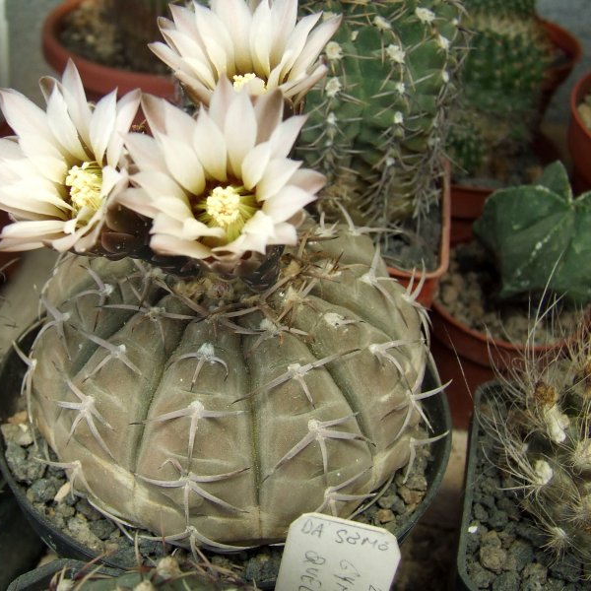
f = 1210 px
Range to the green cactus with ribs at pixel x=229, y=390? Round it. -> About 22 cm from the camera.
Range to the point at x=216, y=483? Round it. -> About 22 cm from the camera.
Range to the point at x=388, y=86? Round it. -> About 28 cm from the camera.
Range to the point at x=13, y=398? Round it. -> About 27 cm from the camera.
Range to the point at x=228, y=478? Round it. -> About 22 cm from the camera.
